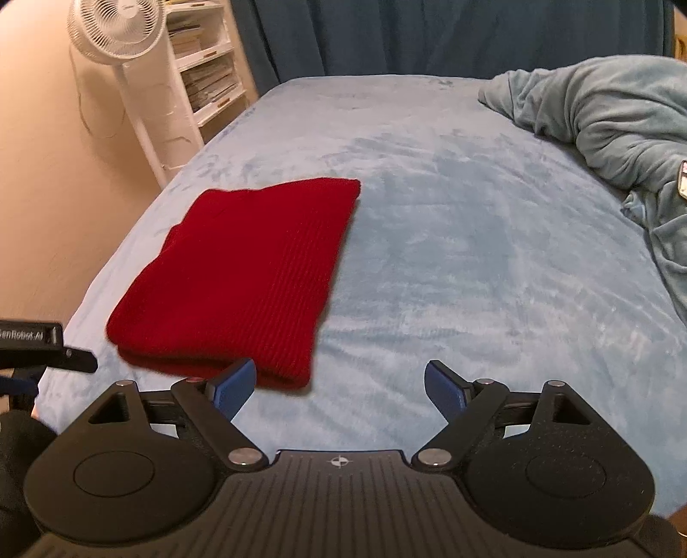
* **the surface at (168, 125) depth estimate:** 95 centimetres
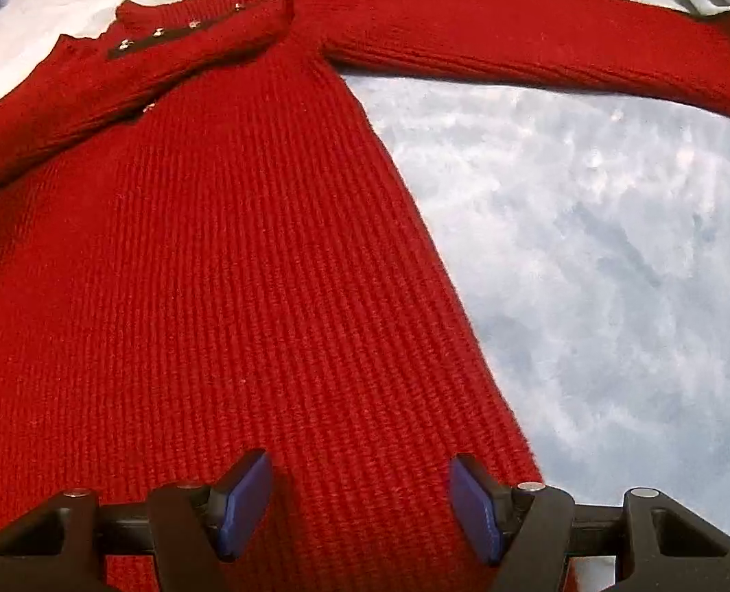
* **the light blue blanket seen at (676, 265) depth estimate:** 21 centimetres
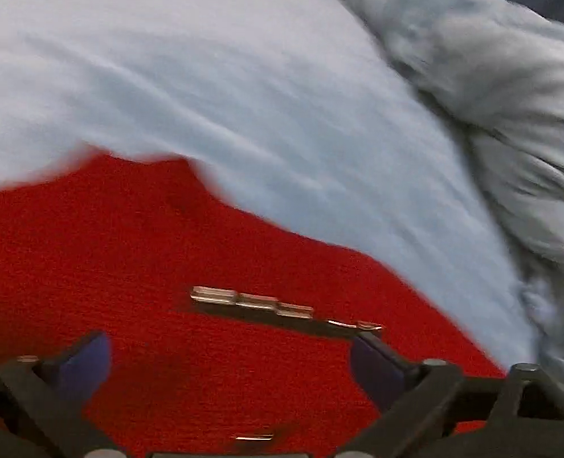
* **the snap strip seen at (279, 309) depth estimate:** 31 centimetres
